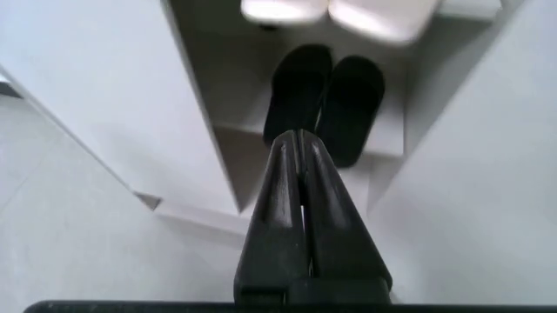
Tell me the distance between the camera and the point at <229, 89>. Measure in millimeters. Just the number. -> 489
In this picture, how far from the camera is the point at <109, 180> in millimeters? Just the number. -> 797
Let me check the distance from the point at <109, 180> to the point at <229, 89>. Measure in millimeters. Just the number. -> 528
